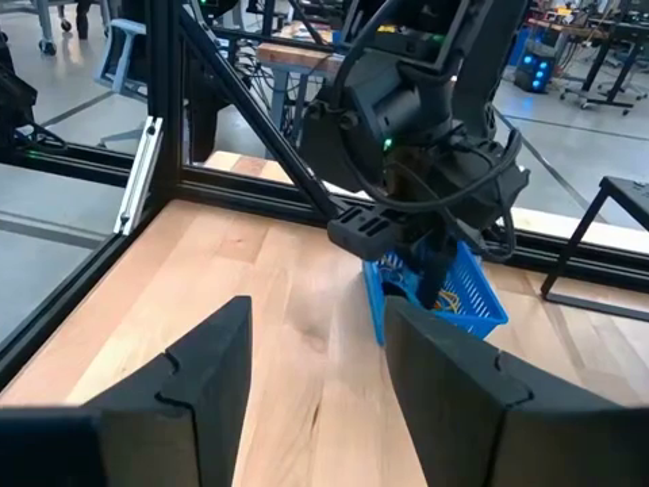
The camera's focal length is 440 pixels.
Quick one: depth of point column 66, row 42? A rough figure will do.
173 inches

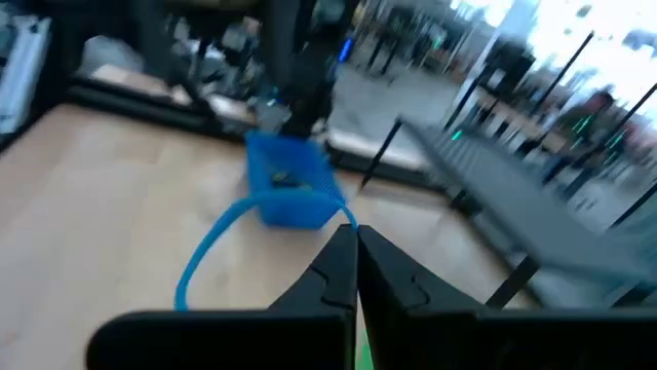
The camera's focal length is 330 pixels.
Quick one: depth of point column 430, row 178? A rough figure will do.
30 inches

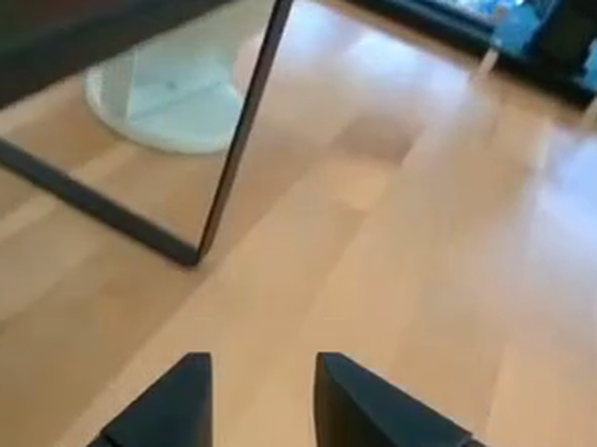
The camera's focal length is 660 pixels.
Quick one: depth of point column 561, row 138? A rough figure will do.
24 inches

